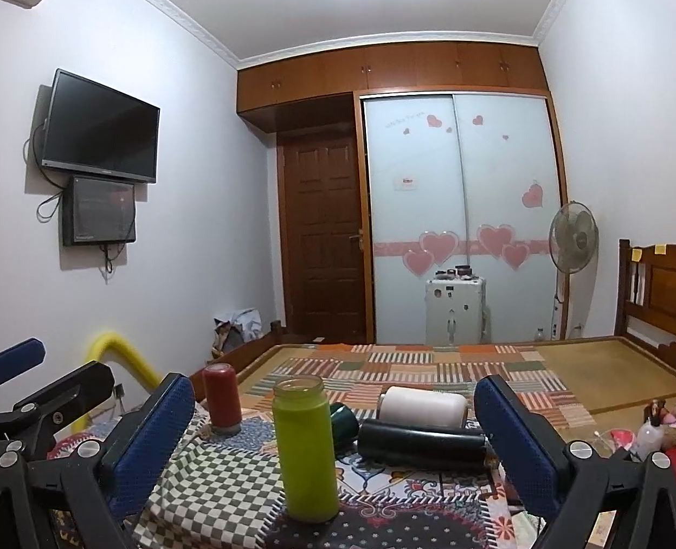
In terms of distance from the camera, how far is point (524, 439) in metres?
0.077

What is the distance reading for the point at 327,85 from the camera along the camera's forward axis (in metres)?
2.289

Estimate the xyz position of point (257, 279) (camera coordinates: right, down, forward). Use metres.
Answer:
(-0.694, 0.045, 2.833)

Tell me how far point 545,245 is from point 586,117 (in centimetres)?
96.4

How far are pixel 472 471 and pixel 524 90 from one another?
2.591 meters

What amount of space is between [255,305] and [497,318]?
6.350 ft

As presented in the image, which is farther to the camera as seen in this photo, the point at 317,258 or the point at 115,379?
the point at 317,258

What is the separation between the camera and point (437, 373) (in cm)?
120.2

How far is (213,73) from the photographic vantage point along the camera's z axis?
2080 mm

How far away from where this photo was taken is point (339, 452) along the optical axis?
0.466 metres

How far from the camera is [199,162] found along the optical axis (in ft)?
6.588

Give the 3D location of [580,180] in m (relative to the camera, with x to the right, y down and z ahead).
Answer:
(1.606, -0.633, 1.728)

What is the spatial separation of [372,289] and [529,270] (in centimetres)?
116.1

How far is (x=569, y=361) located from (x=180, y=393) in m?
1.482

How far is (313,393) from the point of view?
12.20 inches

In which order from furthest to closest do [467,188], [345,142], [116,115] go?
[345,142], [467,188], [116,115]

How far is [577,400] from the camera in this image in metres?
0.806

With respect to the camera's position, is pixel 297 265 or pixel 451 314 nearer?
pixel 451 314

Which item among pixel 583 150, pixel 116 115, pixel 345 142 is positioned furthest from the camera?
pixel 345 142

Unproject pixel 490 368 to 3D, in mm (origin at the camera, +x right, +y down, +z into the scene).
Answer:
(598, 363, 1176)

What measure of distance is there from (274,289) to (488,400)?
3127mm

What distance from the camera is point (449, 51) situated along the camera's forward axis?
205.1 cm

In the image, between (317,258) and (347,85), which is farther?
(317,258)
